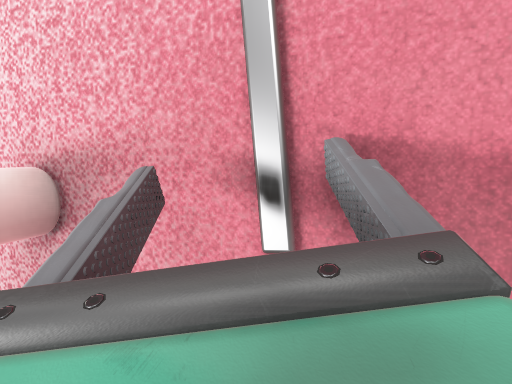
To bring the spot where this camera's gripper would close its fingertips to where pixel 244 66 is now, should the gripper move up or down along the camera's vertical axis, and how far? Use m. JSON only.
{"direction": "up", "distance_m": 0.067}

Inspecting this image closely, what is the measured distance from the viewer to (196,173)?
0.225m

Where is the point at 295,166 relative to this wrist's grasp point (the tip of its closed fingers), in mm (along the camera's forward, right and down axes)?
(12, 32, -4)

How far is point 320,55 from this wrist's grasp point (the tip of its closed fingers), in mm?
79

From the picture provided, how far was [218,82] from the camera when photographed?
0.695 feet

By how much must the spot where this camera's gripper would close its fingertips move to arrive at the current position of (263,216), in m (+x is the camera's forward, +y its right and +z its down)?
(0.015, 0.013, 0.026)

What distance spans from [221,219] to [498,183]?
0.155 metres

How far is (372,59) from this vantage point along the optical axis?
175 millimetres

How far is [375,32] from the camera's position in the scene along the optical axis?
174mm

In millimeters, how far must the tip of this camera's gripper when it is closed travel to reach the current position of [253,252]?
58

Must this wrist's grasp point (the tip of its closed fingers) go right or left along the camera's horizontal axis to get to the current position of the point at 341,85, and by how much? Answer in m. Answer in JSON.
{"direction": "right", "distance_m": 0.056}

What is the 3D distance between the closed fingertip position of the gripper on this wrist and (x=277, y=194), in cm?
2.6

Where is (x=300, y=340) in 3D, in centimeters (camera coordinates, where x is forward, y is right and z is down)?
(5.3, 0.7, 2.4)

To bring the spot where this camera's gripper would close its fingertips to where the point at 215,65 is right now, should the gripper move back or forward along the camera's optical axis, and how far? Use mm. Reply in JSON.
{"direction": "forward", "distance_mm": 26}

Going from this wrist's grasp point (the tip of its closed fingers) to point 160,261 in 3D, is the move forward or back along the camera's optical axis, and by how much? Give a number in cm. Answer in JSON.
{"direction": "forward", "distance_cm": 5.9}

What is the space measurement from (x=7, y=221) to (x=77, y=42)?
5.69 inches

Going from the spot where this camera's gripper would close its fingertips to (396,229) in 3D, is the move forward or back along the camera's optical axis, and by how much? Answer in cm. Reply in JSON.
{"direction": "back", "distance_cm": 8.9}

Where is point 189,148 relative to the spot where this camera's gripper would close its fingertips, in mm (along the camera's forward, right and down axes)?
(40, -37, -19)

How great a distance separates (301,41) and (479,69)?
91mm

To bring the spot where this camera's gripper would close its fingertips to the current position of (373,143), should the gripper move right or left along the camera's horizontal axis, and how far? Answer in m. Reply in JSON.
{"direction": "right", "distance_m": 0.072}
